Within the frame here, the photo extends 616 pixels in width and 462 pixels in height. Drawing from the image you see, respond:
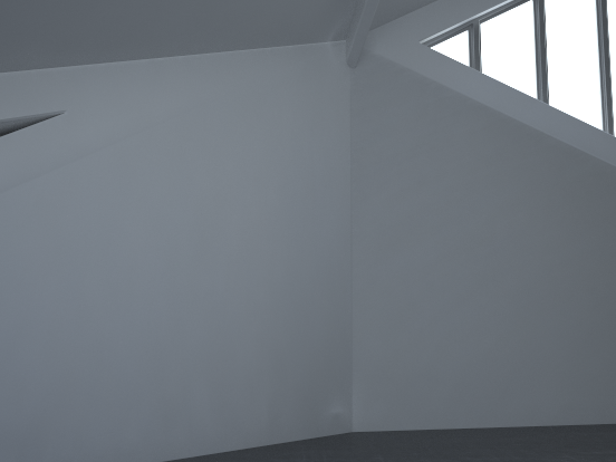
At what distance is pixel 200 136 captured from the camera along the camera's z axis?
1207 cm

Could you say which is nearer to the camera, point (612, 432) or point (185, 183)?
point (185, 183)

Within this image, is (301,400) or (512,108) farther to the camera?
(512,108)

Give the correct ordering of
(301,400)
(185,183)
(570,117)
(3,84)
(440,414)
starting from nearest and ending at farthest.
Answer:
(3,84), (185,183), (301,400), (440,414), (570,117)

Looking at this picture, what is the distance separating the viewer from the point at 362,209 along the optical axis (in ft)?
50.1

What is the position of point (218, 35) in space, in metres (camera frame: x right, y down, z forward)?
(-1.13, -2.47, 12.40)

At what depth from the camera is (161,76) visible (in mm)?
11683

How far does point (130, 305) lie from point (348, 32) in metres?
6.39

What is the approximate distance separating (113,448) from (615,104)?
1119cm

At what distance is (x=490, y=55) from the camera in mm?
16892

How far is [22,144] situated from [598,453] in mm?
7348

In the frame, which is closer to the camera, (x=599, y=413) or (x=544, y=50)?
(x=599, y=413)

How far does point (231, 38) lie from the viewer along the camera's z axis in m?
12.7

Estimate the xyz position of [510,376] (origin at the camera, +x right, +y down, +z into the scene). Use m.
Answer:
(3.18, 2.28, 15.64)

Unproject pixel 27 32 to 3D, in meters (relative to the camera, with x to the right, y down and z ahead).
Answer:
(-2.75, -1.94, 9.67)

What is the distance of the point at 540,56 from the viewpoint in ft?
55.9

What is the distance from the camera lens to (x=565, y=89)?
17221 mm

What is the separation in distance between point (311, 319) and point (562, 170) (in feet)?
17.3

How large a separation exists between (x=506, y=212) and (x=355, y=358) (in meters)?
3.47

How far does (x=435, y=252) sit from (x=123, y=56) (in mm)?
6409

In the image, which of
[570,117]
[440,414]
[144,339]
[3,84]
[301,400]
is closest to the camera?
[3,84]

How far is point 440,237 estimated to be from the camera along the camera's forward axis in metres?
15.6

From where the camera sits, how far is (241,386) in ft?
41.1
